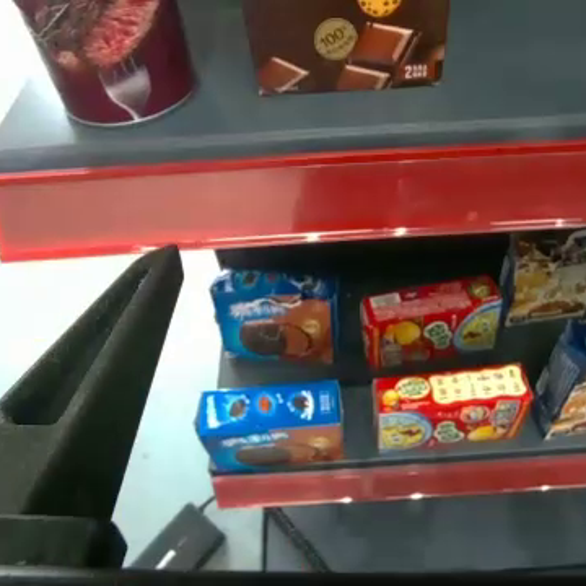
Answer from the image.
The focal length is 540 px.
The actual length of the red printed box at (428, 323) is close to 15cm.
